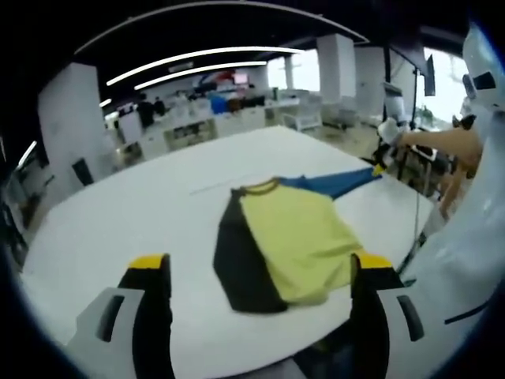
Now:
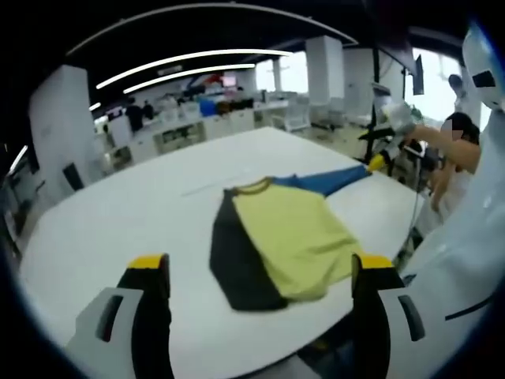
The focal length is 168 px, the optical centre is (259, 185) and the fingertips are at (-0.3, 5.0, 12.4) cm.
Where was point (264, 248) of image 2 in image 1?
[268, 250]
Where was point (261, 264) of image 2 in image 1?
[264, 267]
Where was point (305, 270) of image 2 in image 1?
[307, 274]
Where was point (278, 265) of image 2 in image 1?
[281, 268]
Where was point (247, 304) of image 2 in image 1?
[248, 306]
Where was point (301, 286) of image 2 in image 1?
[303, 290]
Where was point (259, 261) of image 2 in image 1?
[262, 264]
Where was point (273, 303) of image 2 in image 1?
[274, 306]
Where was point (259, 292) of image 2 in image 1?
[261, 295]
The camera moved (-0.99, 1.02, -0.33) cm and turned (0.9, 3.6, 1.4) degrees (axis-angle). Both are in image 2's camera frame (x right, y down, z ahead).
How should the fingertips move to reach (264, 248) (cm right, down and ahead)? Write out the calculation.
Same point in image 1: (268, 250)
Lens distortion: small
Corrected for the turn = (268, 250) rotated by (-0.9, -3.6, -1.4) degrees = (259, 253)
Disparity in x = 259 - 264 = -5 px, too small to triangulate
Depth by eye ≈ 35.8 cm
Right of the camera ≈ 1.2 cm
Down from the camera ≈ 14.0 cm
From the fingertips = (right, down, depth) - fingertips = (1.2, 14.0, 35.8) - (-0.3, 5.0, 12.4) = (1.5, 9.0, 23.4) cm
Between the fingers? no
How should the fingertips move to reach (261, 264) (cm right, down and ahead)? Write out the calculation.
Same point in image 1: (264, 267)
Lens distortion: small
Corrected for the turn = (264, 267) rotated by (-0.9, -3.6, -1.4) degrees = (255, 270)
Disparity in x = 255 - 261 = -6 px, too small to triangulate
Depth by eye ≈ 31.8 cm
Right of the camera ≈ 0.4 cm
Down from the camera ≈ 16.3 cm
From the fingertips = (right, down, depth) - fingertips = (0.4, 16.3, 31.8) - (-0.3, 5.0, 12.4) = (0.7, 11.3, 19.4) cm
Between the fingers? no
